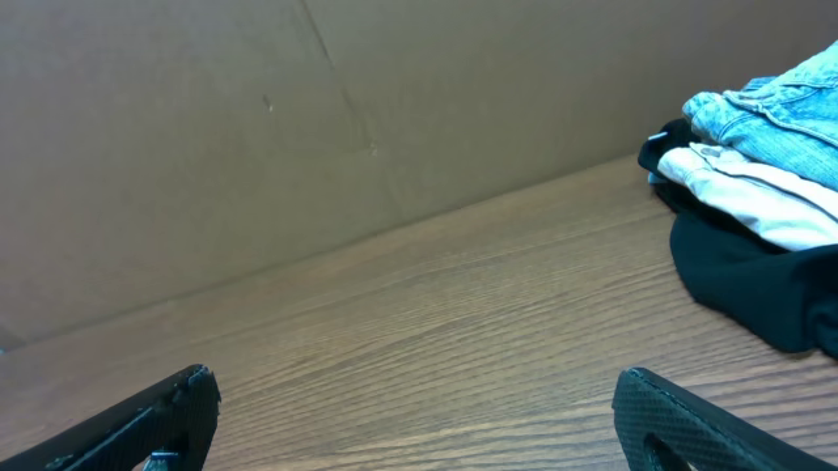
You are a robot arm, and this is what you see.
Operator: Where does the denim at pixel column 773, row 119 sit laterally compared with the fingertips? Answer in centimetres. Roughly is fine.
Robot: right 30 cm
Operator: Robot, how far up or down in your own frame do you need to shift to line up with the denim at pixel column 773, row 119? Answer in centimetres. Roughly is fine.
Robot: up 1 cm
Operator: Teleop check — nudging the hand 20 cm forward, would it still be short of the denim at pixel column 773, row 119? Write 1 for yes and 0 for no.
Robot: 1
